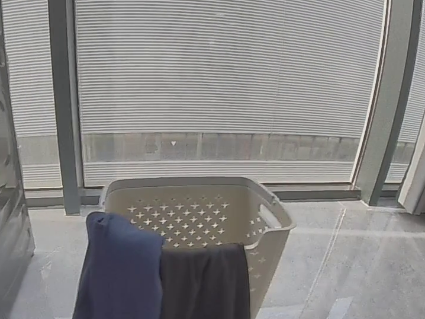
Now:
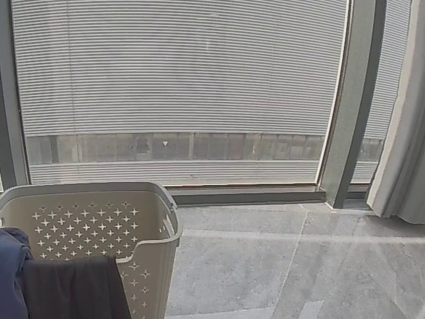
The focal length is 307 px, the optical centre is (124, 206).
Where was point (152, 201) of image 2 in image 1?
[244, 195]
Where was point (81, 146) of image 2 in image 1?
[137, 143]
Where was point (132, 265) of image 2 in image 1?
[254, 252]
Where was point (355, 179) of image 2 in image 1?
[388, 179]
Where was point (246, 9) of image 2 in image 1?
[297, 16]
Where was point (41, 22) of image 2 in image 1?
[104, 19]
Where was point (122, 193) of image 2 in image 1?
[214, 187]
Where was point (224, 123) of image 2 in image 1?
[272, 124]
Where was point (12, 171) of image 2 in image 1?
[72, 166]
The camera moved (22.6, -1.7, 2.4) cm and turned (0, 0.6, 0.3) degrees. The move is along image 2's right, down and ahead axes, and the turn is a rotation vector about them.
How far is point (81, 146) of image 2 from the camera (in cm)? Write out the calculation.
Same point in image 1: (137, 143)
Lens distortion: small
Corrected for the turn = (137, 143) rotated by (0, -0.6, -0.3) degrees = (133, 143)
Disparity in x = 133 - 81 = 52 px
Pixels from centre = 133 - 124 = 9 px
Depth = (focal length * move right - pixels from centre * move ahead) / disparity = (307 * 22.6 - 9 * 2.4) / 52 = (6938.2 - 21.6) / 52 = 6916.6 / 52 = 133.0 cm
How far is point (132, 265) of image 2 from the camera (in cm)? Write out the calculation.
Same point in image 1: (254, 252)
Lens distortion: too large to triangulate
Depth by eye: about 53.0 cm
